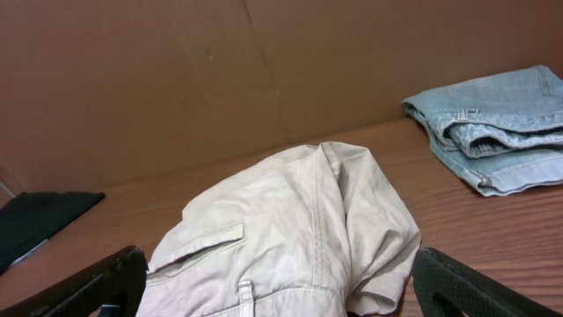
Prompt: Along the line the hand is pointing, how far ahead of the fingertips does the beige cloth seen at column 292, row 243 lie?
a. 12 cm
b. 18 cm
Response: a. 12 cm

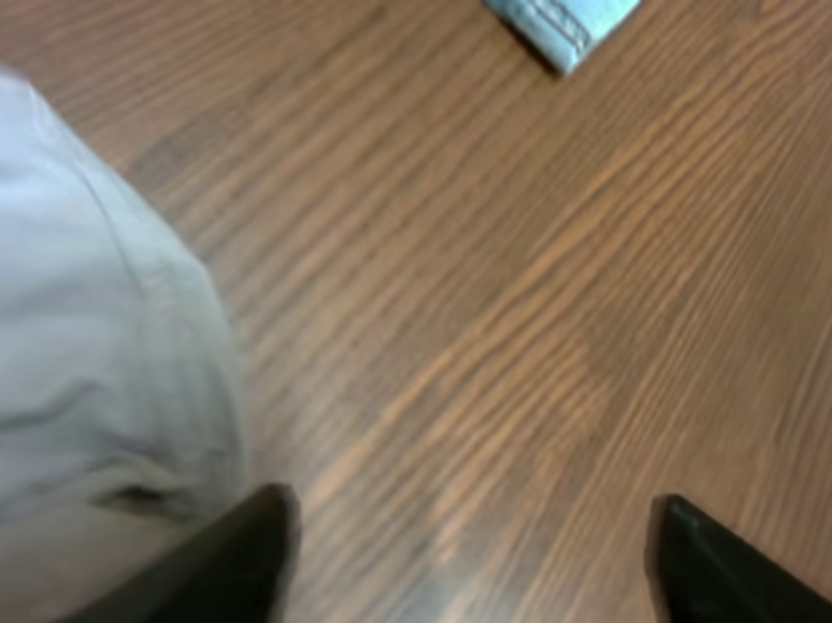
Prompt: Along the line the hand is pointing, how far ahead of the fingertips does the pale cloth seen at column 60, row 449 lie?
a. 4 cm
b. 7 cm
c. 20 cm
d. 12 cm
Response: a. 4 cm

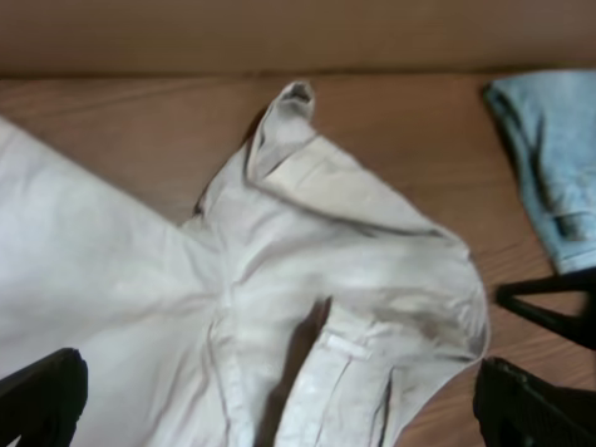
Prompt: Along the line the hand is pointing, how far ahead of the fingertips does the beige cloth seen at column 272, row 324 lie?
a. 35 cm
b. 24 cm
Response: b. 24 cm

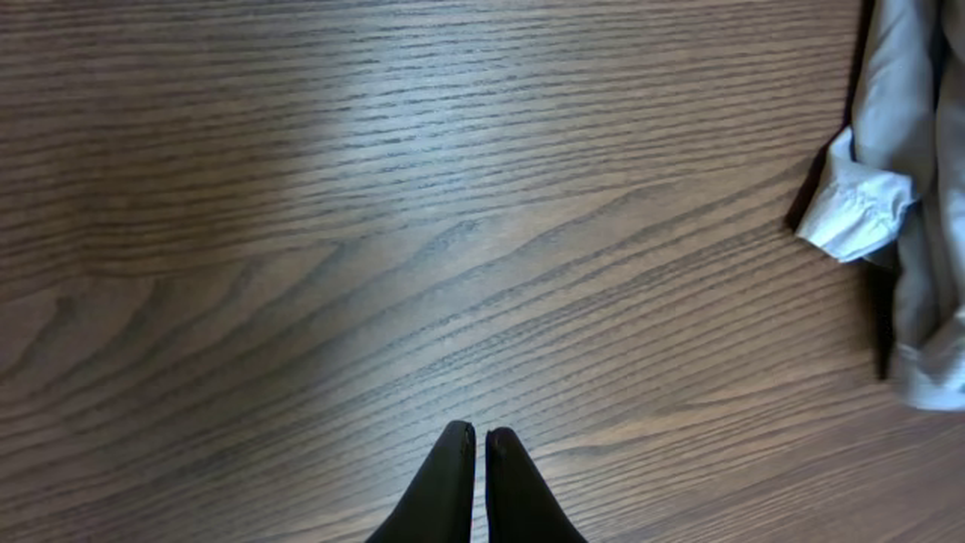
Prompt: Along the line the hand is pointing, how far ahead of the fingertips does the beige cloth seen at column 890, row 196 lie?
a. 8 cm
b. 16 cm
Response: b. 16 cm

